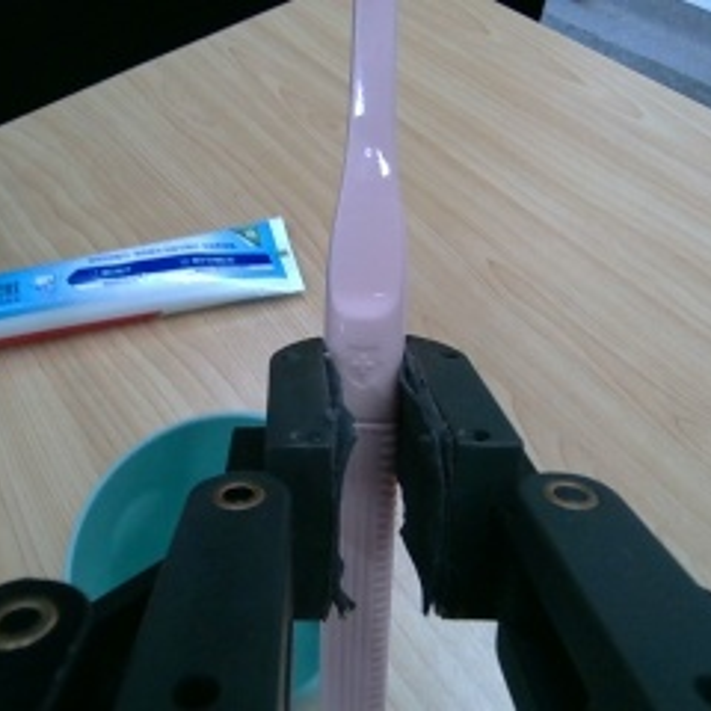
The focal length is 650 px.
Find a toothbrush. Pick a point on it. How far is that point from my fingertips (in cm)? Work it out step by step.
Where the fingertips would meet: pixel (358, 392), depth ≈ 11.2 cm
Toothbrush: pixel (365, 241), depth ≈ 9.2 cm
Ahead = object depth - fingertip depth = 9.2 - 11.2 = -2.0 cm
Right of the fingertips ≈ 0.0 cm
Down from the fingertips ≈ -2.3 cm
Distance = √(ahead² + right² + down²) = √((-2.0)² + 0.0² + (-2.3)²) = 3.0 cm
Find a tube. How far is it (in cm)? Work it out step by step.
Pixel: (232, 265)
Opposite edges: (91, 257), (105, 324)
Span in pixels = √((105 - 91)² + (324 - 257)²) = 68 px
Real span ≈ 3.7 cm
Depth = focal length × real span / span in pixels = 650 × 3.7 / 68 = 35.4 cm
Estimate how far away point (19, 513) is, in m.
0.295
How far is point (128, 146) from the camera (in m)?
0.446
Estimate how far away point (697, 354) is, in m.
0.318
